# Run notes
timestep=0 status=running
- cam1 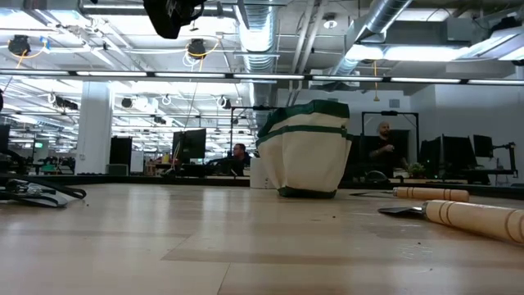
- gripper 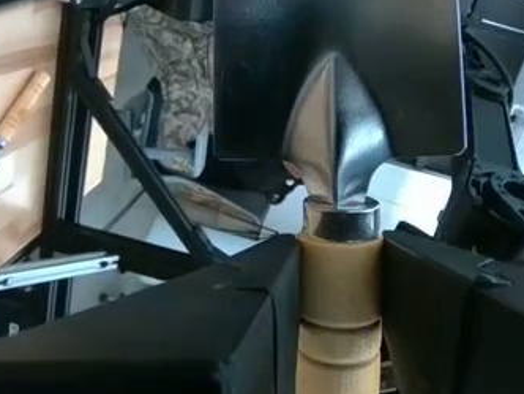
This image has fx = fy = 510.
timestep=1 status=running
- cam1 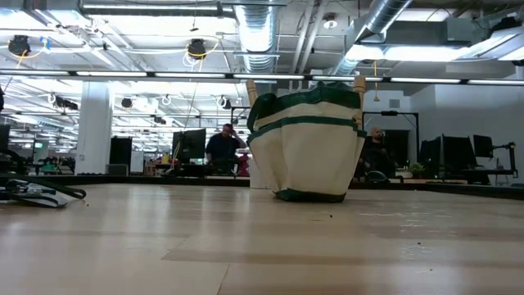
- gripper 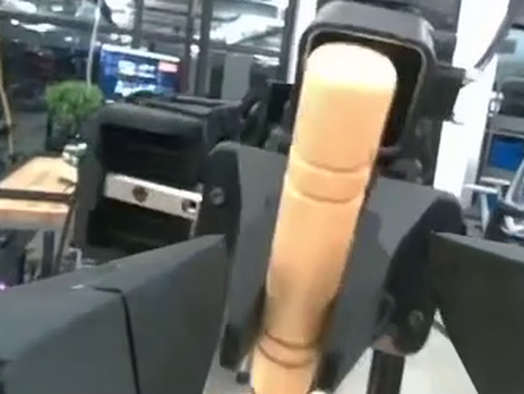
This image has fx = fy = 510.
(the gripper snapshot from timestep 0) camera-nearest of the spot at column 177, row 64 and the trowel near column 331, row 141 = trowel near column 331, row 141
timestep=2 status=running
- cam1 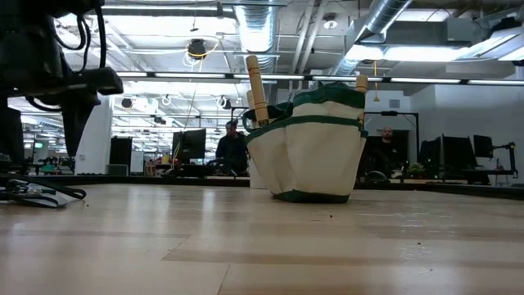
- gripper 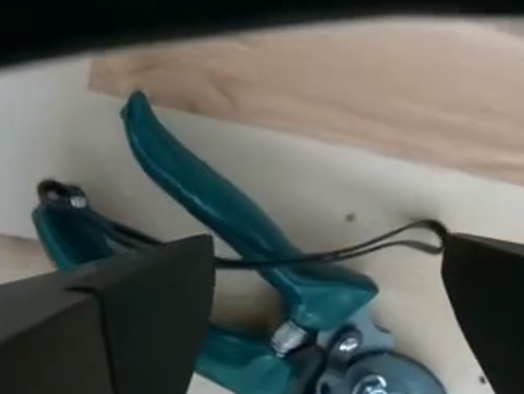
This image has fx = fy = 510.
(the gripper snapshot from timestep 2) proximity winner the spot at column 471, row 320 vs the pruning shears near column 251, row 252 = spot at column 471, row 320
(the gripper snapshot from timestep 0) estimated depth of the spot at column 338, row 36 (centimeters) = 10.1
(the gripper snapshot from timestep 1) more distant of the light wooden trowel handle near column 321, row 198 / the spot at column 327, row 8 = spot at column 327, row 8
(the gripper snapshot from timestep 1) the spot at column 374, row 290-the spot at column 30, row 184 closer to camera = spot at column 374, row 290
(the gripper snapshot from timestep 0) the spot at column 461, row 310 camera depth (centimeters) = 6.9
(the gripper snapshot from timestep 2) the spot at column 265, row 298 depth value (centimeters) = 16.7
